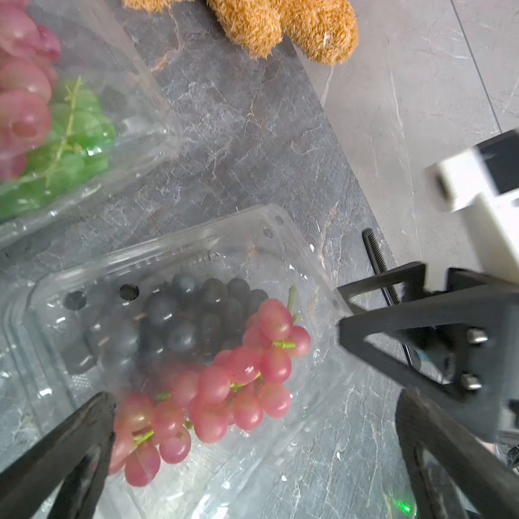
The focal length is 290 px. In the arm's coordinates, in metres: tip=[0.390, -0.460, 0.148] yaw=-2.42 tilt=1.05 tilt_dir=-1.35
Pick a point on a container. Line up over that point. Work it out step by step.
Container: pixel (251, 245)
Going straight down, the gripper lands at: (131, 396)
Error right in the image: about 0.094 m
Error up in the image: about 0.121 m
Image right, in the arm's axes = (cos(yaw), sin(yaw)) = (cos(-2.42), sin(-2.42)) = (-0.751, -0.661)
Image up, in the arm's axes = (-sin(yaw), cos(yaw)) = (0.661, -0.751)
Move = error right * image right + error up * image up = 0.094 * (-0.751, -0.661) + 0.121 * (0.661, -0.751) = (0.009, -0.153) m
Goal = tip + move = (0.390, -0.460) + (0.009, -0.153) = (0.399, -0.613) m
Length of the move = sqrt(0.009^2 + (-0.153)^2) = 0.153 m
Lined up to begin with (within 0.02 m)? 0.153 >= 0.02, so no
